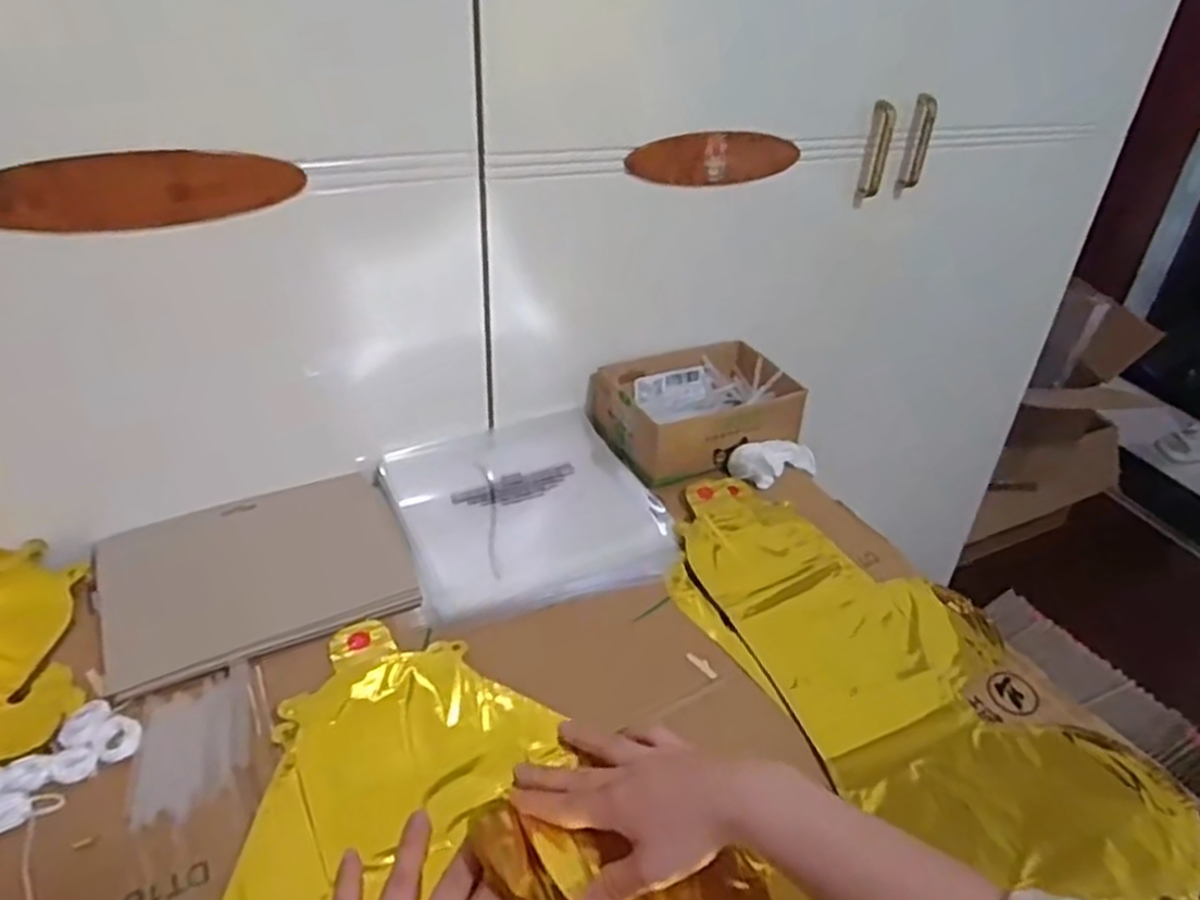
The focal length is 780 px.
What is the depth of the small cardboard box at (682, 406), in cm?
81.2
